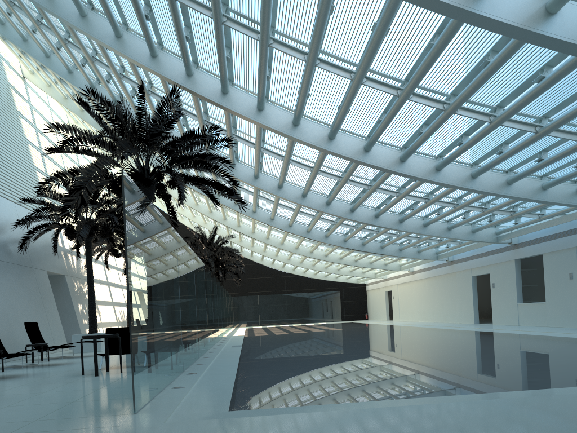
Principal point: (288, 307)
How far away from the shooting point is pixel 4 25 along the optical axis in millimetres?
17639

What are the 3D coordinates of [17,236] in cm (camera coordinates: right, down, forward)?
(-983, -259, 1784)

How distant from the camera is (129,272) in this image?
5.35m

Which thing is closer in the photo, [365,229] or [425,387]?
[425,387]

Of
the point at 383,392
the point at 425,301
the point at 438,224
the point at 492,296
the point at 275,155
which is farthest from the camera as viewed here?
the point at 425,301

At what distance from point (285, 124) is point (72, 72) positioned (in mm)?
10303

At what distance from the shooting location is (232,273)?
39430 millimetres

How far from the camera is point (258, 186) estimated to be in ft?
60.1

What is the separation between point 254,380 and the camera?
7.84m

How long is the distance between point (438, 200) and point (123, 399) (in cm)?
1195

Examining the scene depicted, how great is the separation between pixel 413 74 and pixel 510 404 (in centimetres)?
646

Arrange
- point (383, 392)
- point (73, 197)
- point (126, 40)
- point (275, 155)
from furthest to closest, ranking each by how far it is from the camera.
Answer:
point (275, 155), point (126, 40), point (73, 197), point (383, 392)

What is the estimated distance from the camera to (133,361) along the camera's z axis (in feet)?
17.4

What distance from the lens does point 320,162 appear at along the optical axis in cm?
1426

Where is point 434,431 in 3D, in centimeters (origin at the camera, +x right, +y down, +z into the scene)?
(115, 97, 389)

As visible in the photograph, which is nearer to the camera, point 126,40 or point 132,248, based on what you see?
point 132,248

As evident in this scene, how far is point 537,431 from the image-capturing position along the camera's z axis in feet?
12.2

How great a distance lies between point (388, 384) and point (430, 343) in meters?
7.15

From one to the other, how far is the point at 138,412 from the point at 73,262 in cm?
2006

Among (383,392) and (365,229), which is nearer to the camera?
(383,392)

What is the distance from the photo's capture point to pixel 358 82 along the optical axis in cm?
936

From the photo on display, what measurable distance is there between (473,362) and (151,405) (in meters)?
5.66

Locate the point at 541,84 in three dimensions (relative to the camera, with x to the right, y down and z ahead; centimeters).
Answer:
(414, -365, 805)
